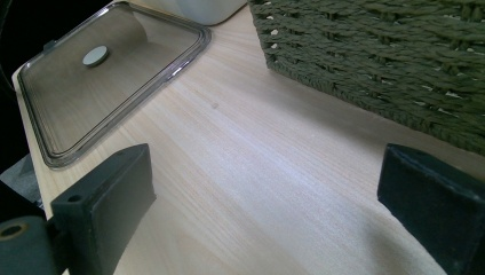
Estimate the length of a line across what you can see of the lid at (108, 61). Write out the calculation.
True span ≈ 20.4 cm
Edge pixels: (33, 126), (165, 14)
Span in the image = √((165 − 33)² + (126 − 14)²) = 173 px
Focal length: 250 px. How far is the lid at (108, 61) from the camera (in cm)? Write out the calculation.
Distance = focal length × true span ÷ span in the image = 250 × 20.4 ÷ 173 = 29.5 cm
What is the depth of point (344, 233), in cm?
11.6
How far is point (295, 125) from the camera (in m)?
0.16
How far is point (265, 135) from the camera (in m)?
0.16
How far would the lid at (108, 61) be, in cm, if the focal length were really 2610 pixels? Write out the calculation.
Distance = focal length × true span ÷ span in the image = 2610 × 20.4 ÷ 173 = 307.8 cm
